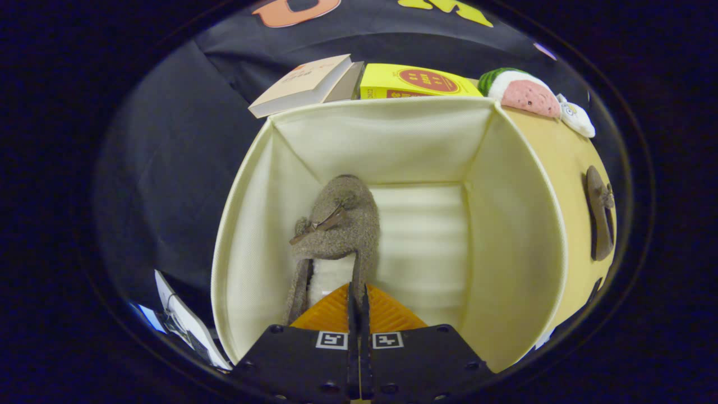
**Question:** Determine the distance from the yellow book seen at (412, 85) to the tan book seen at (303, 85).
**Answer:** approx. 205mm

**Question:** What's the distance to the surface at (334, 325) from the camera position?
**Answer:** approx. 77mm

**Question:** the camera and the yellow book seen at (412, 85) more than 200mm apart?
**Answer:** yes

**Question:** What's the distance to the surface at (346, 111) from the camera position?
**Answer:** approx. 117mm

